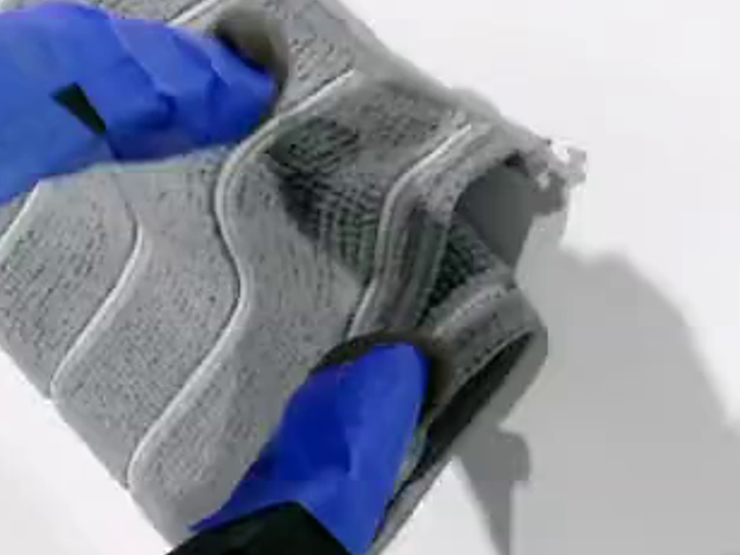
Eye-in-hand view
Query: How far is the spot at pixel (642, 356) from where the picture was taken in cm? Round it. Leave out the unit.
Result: 17
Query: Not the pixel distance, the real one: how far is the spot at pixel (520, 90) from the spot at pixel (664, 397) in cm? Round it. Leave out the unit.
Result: 5
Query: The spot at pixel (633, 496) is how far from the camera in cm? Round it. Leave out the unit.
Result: 17
